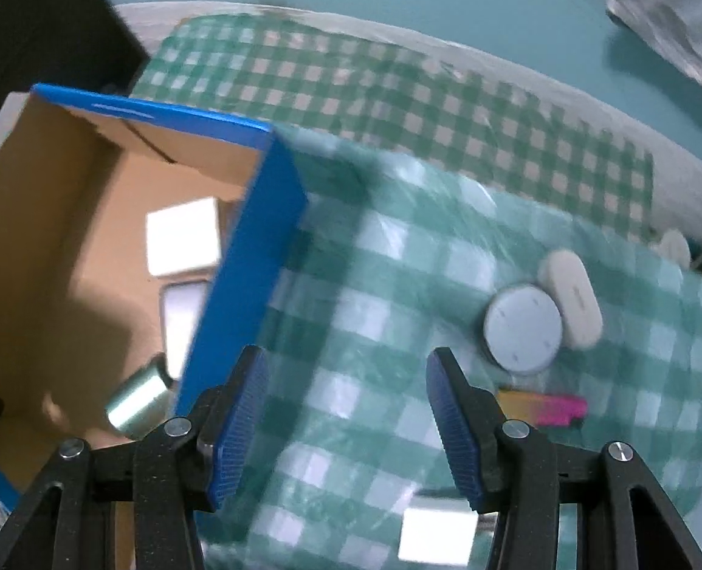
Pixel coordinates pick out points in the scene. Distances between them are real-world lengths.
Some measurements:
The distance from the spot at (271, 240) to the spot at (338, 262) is sixty-one millimetres.
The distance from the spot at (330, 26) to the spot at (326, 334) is six hundred seventy-six millimetres.
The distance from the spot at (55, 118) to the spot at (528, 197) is six hundred ninety-two millimetres.
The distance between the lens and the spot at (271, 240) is two hundred eighteen millimetres.
